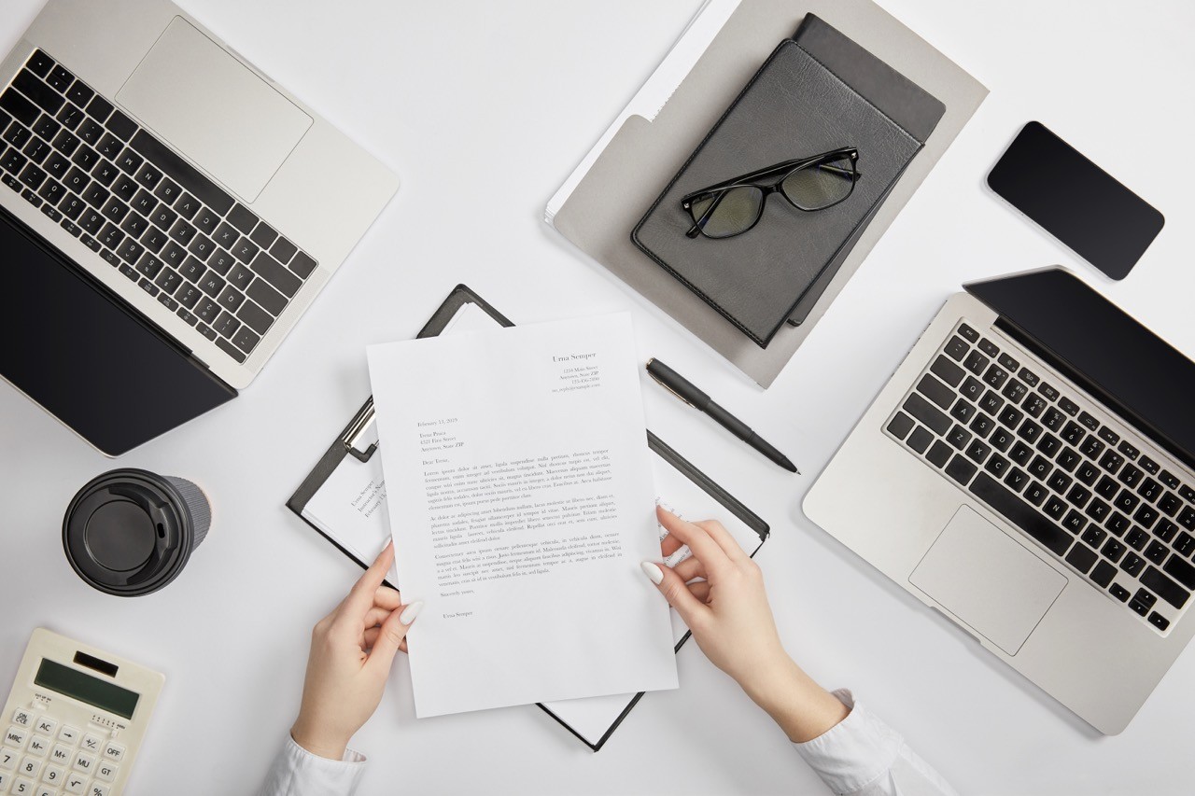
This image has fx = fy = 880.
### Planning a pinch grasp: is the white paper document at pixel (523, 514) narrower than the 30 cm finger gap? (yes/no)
yes

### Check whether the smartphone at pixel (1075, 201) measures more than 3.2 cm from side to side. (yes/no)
yes

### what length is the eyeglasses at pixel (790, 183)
Roughly 13.9 cm at its longest.

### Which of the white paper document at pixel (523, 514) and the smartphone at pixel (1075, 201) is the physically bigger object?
The white paper document.

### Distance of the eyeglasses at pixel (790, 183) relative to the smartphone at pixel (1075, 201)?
Best guess: 25.3 cm.

